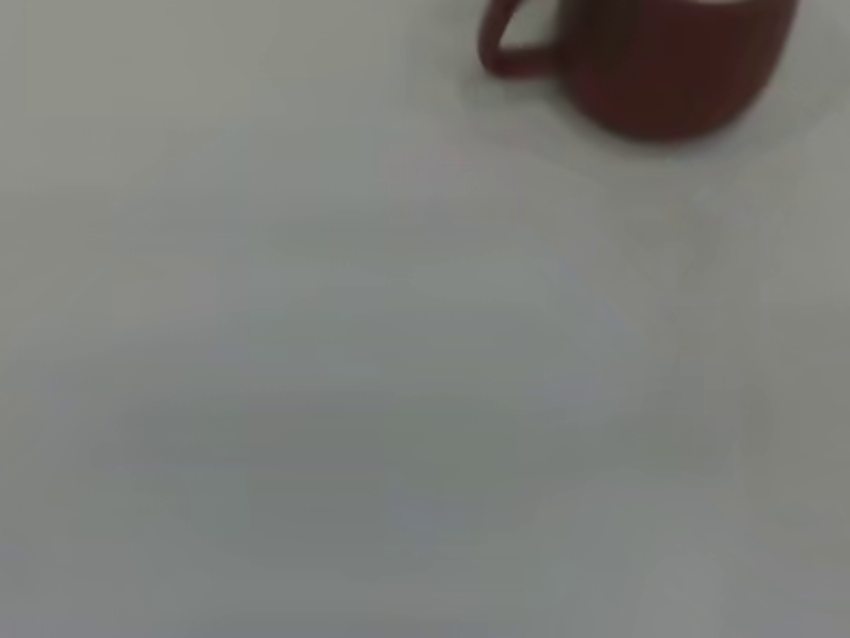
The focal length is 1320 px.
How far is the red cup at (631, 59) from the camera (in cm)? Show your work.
True size ≈ 12.5 cm
Endpoints: (480, 59), (777, 59)
Size in the image = 777 - 480 = 297 px
Depth = focal length · true size / size in the image = 1320 · 12.5 / 297 = 55.6 cm
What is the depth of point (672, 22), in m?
0.506
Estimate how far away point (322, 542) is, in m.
0.509
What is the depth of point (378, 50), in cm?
59.0
